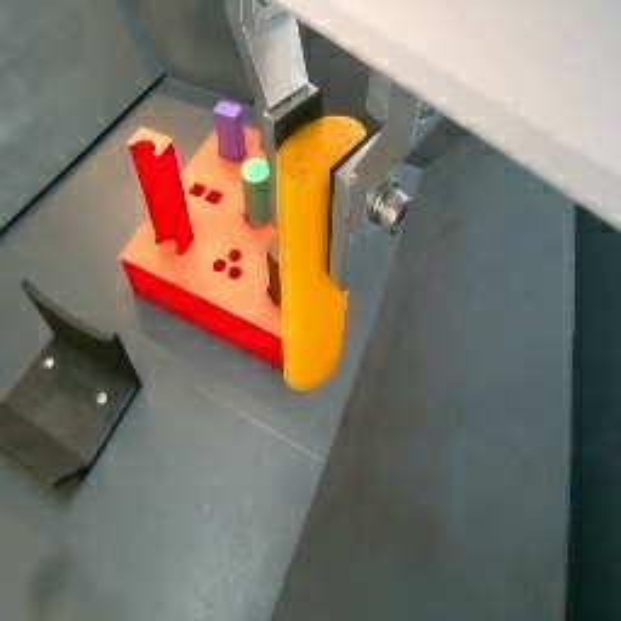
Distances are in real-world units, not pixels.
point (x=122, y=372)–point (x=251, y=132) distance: 30 centimetres
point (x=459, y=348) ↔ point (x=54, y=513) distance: 38 centimetres
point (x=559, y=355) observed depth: 25 centimetres
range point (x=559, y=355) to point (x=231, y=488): 28 centimetres
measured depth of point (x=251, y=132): 54 centimetres
